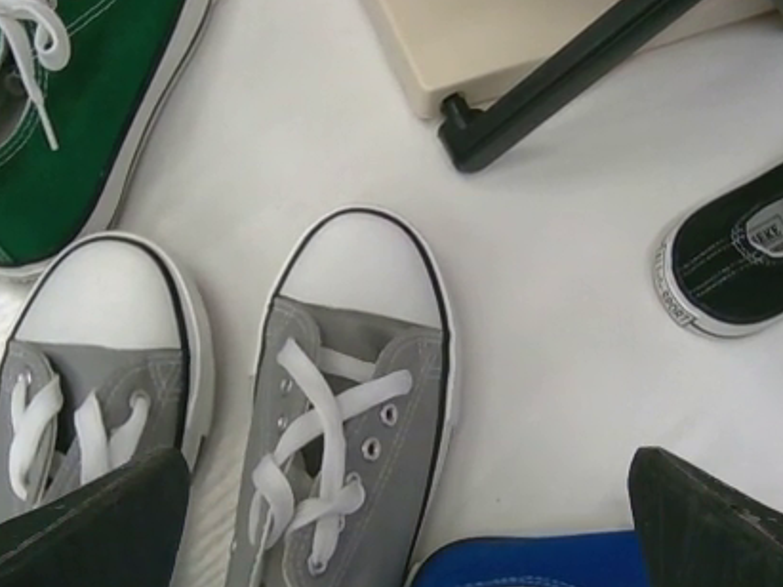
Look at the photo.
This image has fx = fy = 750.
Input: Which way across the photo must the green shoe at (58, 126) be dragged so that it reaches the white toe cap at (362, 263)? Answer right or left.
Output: right
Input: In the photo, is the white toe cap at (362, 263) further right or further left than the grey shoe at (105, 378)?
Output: right
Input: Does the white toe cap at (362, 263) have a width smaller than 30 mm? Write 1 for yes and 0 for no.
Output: 0
